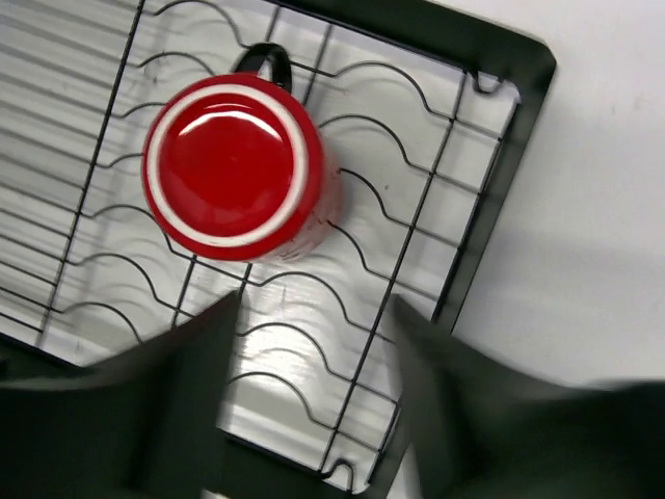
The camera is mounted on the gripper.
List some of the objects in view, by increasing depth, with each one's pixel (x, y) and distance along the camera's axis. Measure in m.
- red mug: [234, 167]; 0.173 m
- black dish rack: [484, 85]; 0.257 m

